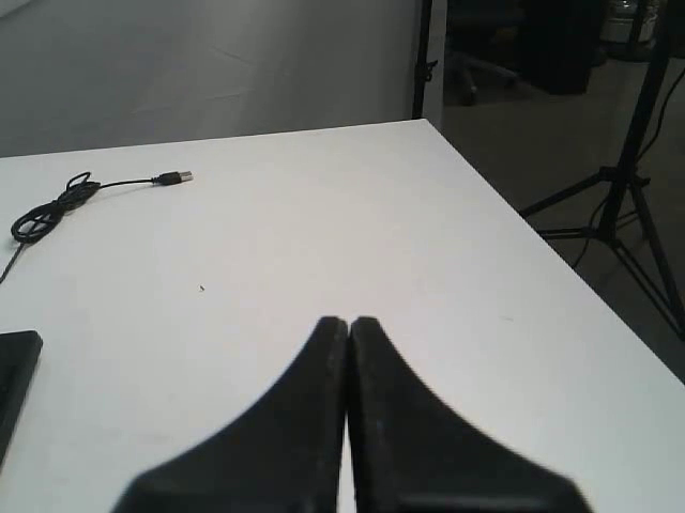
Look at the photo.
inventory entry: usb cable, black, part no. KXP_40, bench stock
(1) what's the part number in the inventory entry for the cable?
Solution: KXP_40
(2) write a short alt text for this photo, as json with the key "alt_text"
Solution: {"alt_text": "a mostly bare white table seen from above a dark gripper, with a black usb cable at the left"}
(3) How far does the camera sit from the point at (407, 110) (inches)? Round it. Use a full sentence.
Solution: In camera coordinates, the point at (407, 110) has a depth of 46 inches.
(4) What is the distance between the black tripod stand at (632, 182) and the point at (585, 141), measured point to point (inches)? Round it. Use a full sentence.
Solution: Between the black tripod stand at (632, 182) and the point at (585, 141), the distance is 55 inches.
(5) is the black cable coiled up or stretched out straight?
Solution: partly coiled up
(6) Which object lies further away from the lens, the black tripod stand at (632, 182) or the point at (118, 207)? Use a full sentence.
Solution: Between the black tripod stand at (632, 182) and the point at (118, 207), the more distant from the lens is the black tripod stand at (632, 182).
(7) Tell me which of the point at (585, 141) and the point at (488, 229) is more distant from the lens. Use a full sentence.
Solution: Checking the point at (585, 141) against the point at (488, 229), the farther from the camera turns out to be the point at (585, 141).
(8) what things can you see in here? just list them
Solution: white table, black usb cable, dark flat object at the left edge, black tripod stand, grey panel, gripper
